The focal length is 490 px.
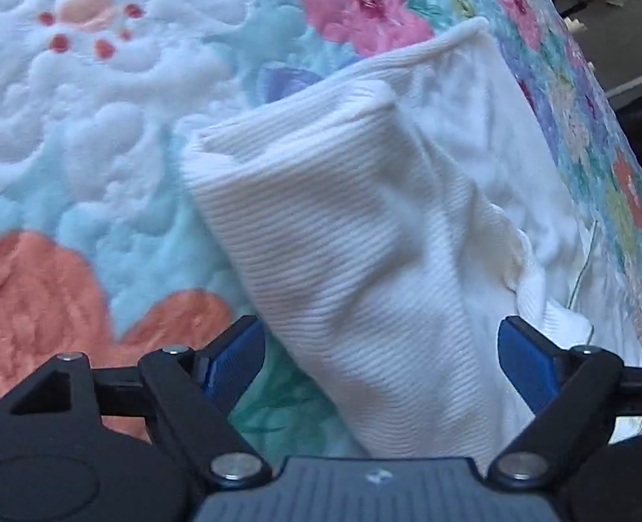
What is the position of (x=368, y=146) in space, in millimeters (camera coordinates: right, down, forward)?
(17, -40, 169)

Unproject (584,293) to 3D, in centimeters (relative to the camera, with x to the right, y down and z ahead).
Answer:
(26.6, 3.8, 44.6)

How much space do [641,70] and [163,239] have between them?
1.571 metres

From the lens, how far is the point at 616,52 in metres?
1.225

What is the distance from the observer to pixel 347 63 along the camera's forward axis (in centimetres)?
28.2

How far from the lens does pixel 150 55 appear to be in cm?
19.2

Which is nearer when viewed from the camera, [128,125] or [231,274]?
[128,125]

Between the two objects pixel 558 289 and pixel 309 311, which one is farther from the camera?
pixel 558 289

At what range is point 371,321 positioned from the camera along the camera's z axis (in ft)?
0.618

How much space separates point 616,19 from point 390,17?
4.249 feet

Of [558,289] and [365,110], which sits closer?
[365,110]

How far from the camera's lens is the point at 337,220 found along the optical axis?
0.573 feet

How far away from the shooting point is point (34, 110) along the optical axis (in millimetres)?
157

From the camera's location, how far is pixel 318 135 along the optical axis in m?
0.165

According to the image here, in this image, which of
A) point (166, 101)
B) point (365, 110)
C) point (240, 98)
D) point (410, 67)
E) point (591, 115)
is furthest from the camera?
point (591, 115)

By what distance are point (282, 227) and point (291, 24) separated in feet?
0.487

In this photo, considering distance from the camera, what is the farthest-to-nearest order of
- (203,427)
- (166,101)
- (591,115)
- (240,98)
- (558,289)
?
(591,115), (558,289), (240,98), (166,101), (203,427)

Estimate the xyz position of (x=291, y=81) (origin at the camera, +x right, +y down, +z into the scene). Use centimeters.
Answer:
(-1.7, -9.5, 24.9)

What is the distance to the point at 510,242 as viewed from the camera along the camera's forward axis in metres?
0.317

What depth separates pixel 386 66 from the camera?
290 mm

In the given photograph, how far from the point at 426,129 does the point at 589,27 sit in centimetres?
135.0

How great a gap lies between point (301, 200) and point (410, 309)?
6.4cm

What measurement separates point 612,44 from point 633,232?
914 mm
